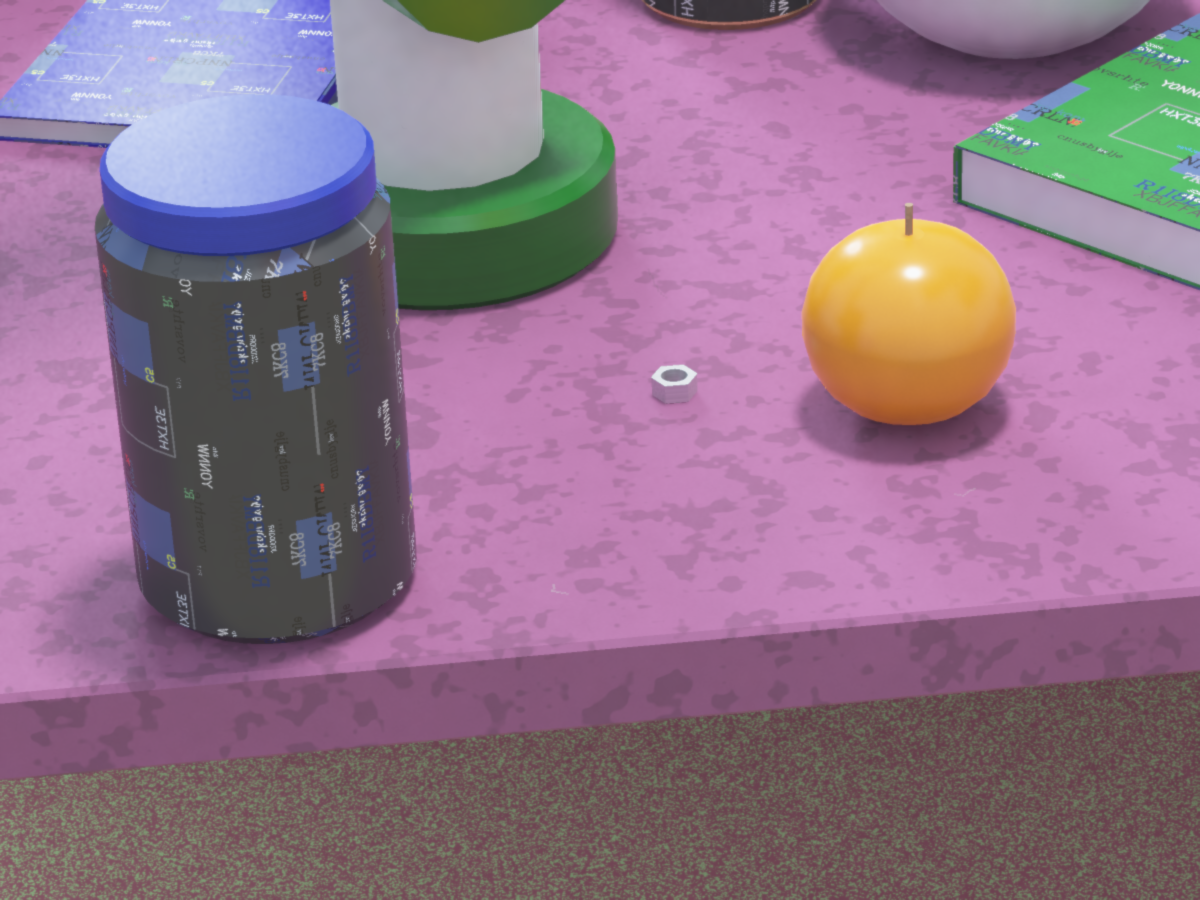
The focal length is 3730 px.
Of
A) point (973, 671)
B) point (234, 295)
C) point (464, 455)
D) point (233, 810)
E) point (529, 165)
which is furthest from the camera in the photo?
point (233, 810)

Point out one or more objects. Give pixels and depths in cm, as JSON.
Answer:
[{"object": "nut", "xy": [674, 384], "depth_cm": 119.5}]

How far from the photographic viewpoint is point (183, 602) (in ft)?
3.544

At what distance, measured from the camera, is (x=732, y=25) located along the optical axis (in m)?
1.447

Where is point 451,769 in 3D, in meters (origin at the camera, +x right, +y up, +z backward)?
(-0.095, -0.205, -2.389)

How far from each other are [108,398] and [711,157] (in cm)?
25.9

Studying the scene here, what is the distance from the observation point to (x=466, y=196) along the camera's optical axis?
1.255m

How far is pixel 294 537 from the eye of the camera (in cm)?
106.2

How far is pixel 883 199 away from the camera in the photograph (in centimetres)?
131.9

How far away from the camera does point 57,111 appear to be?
1386mm

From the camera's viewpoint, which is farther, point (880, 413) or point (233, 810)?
point (233, 810)

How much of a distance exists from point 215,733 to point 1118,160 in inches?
15.75

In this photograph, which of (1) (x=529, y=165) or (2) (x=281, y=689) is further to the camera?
(1) (x=529, y=165)

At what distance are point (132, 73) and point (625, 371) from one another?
0.293 metres

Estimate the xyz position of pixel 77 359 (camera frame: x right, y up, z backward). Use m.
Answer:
(-0.174, 0.030, -1.240)

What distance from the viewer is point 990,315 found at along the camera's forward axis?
1150 millimetres

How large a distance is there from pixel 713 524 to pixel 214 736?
0.547 feet

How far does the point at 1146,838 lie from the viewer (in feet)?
7.531
